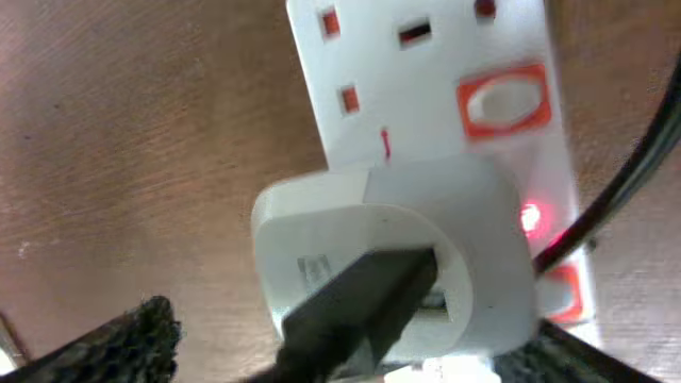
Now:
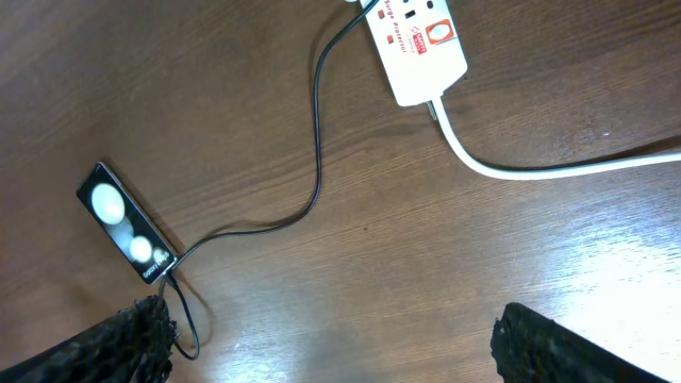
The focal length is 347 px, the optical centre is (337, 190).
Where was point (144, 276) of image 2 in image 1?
out of view
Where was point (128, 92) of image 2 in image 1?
[14, 241]
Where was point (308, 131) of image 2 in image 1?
out of view
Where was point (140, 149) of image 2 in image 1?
[36, 321]
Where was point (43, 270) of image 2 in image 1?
out of view
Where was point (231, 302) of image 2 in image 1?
out of view
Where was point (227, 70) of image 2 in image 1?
[136, 271]
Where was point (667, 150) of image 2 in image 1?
out of view
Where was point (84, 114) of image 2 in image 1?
out of view
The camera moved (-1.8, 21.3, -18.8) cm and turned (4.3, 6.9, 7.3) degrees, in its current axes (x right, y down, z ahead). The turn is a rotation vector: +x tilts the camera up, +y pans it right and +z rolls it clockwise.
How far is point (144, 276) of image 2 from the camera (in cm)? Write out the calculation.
Same point in image 1: out of view, so can't triangulate
Estimated depth ≈ 45.8 cm
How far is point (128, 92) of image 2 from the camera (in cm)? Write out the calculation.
Same point in image 1: (14, 241)
Lens distortion: small
Without the rotation = (14, 241) rotated by (-4.3, -6.9, -7.3) degrees = (-69, 327)
Parallax in y = 327 - 92 = 235 px
Pixels from centre = 327 - 190 = 137 px
Depth = (focal length * move down - pixels from centre * move ahead) / parallax = (347 * 21.3 - 137 * (-18.8)) / 235 = (7391.1 - (-2575.6)) / 235 = 9966.7 / 235 = 42.4 cm
